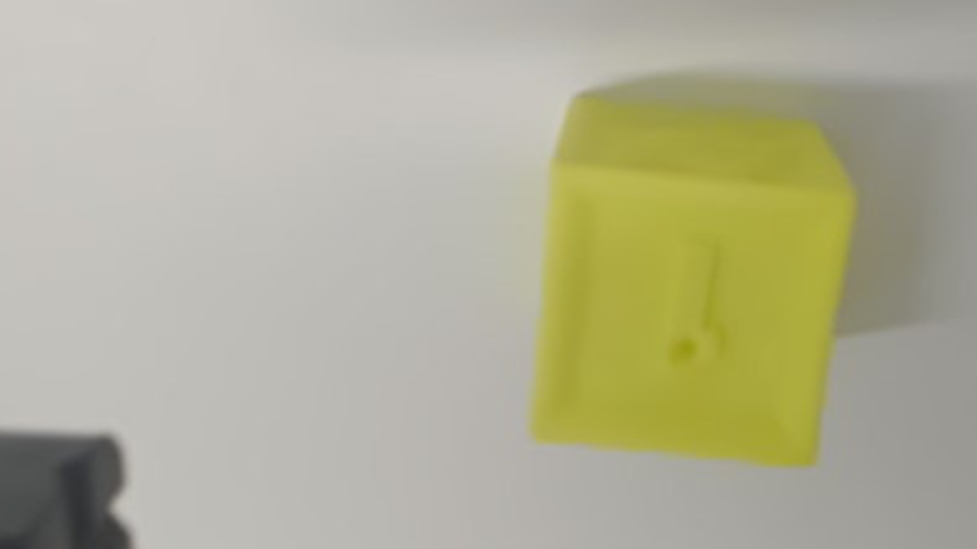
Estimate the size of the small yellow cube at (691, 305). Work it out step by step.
Real span ≈ 6.9 cm
Edges: (676, 451), (711, 112)
Span in pixels = √((711 − 676)² + (451 − 112)²) = 341 px
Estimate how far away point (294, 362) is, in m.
0.287
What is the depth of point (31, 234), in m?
0.279
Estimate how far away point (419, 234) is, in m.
0.278
